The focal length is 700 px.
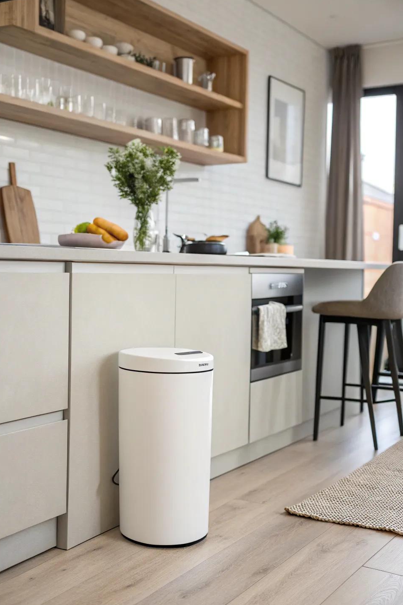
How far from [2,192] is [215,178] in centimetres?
203

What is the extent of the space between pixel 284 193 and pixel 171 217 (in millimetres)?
1654

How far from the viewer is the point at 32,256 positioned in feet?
6.45

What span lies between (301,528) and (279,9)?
4.45 meters

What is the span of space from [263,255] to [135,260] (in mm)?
1437

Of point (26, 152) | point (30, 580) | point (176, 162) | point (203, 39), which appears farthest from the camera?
point (203, 39)

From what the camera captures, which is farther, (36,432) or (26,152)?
(26,152)

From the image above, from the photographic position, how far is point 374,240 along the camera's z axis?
6.50 m

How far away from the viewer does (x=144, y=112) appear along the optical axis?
14.4 ft

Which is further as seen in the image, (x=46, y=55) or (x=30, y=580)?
(x=46, y=55)

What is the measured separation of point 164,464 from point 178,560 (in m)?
0.29

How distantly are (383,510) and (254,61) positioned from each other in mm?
3953

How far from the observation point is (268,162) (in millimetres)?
5687

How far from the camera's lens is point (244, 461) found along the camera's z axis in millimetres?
3252

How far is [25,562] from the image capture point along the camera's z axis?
2.07 m

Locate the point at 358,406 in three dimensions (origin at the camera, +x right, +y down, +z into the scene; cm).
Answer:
(104, 69, 461)

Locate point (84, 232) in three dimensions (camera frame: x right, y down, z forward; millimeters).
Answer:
(-460, -274, 2746)

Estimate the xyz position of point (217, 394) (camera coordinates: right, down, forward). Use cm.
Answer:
(7, 38, 291)

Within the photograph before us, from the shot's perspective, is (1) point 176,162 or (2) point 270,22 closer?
(1) point 176,162

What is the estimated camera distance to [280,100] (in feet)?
19.1

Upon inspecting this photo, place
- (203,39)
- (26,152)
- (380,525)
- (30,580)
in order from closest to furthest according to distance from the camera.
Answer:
(30,580)
(380,525)
(26,152)
(203,39)

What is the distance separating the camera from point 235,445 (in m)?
3.07

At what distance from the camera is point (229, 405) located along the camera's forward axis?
3014 millimetres
